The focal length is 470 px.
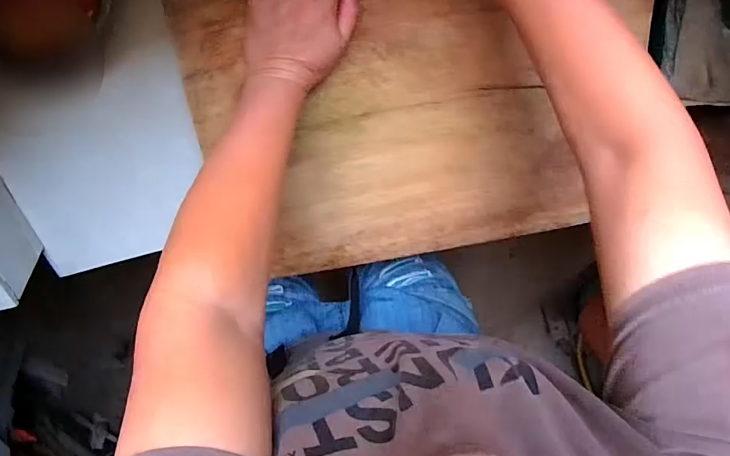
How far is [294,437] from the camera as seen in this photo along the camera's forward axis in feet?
0.761

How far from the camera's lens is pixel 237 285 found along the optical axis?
281 mm

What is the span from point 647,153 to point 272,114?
266 mm

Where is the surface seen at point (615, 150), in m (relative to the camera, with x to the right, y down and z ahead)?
(0.152, -0.047, 0.256)

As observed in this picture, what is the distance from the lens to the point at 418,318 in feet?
2.063

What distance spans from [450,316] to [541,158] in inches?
9.80

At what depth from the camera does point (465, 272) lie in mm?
1566

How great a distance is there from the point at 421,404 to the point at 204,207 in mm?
179

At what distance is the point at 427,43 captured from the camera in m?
0.424

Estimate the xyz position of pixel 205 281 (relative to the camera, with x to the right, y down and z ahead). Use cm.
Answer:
(-9.2, 3.1, 25.9)

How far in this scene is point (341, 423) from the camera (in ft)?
0.790

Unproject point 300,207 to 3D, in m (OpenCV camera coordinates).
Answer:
(-0.072, -0.023, 0.521)

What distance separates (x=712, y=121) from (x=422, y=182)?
1017 mm

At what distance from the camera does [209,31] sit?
38.2 cm

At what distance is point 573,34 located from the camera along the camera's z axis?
0.858ft

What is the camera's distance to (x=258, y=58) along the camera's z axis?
14.76 inches
